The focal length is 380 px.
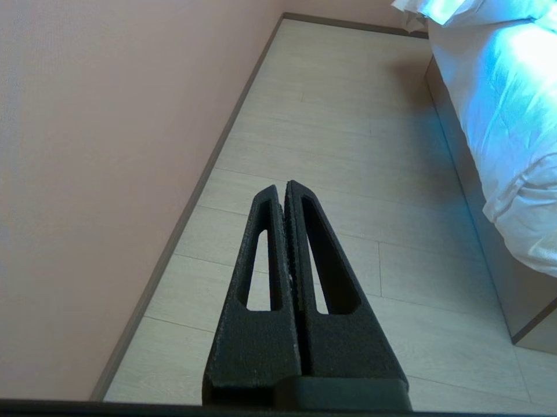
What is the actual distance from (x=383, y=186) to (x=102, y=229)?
96.2 cm

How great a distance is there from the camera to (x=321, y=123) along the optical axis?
1569 mm

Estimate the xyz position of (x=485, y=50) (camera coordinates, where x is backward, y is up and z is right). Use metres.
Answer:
(-0.974, 0.392, 0.510)

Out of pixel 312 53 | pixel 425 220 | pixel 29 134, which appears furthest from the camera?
pixel 312 53

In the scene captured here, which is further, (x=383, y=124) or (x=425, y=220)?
(x=383, y=124)

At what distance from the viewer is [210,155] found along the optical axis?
3.962 feet

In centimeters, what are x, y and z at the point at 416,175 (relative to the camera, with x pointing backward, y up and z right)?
(-137.3, 11.5, 48.5)

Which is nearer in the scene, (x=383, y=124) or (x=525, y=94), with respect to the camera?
(x=525, y=94)

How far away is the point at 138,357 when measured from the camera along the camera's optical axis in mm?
772

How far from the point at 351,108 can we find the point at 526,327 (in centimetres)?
109.3

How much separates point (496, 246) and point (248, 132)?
89.2cm

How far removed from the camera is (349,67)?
201.0 centimetres

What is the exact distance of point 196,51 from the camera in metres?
0.895

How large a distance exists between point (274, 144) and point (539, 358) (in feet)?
3.234

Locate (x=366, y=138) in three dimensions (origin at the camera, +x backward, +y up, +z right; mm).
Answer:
(-1518, 277, 342)

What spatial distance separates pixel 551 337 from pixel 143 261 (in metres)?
0.918

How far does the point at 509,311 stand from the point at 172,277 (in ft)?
2.701

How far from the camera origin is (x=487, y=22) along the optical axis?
975 millimetres

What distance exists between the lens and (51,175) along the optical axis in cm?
43.4

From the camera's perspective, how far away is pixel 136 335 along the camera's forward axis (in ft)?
2.645

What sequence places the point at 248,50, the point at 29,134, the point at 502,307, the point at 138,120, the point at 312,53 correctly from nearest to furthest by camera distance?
the point at 29,134 → the point at 138,120 → the point at 502,307 → the point at 248,50 → the point at 312,53

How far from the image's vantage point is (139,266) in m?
0.788

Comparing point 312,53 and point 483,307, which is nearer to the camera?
point 483,307
